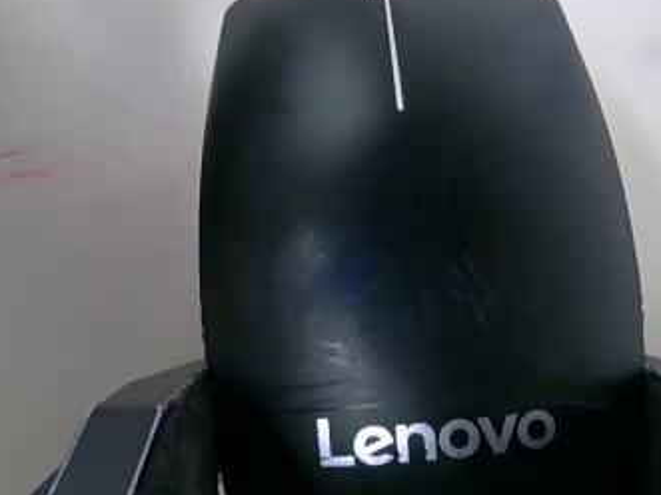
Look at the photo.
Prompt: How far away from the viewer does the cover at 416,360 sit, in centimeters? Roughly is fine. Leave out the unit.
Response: 8

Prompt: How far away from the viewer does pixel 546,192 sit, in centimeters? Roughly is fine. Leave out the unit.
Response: 9

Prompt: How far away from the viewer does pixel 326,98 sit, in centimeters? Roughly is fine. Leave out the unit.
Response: 10

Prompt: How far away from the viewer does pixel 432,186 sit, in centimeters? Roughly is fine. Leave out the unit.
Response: 9

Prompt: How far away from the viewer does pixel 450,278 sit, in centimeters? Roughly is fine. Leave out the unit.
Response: 9

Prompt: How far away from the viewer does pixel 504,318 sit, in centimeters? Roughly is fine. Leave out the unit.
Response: 8

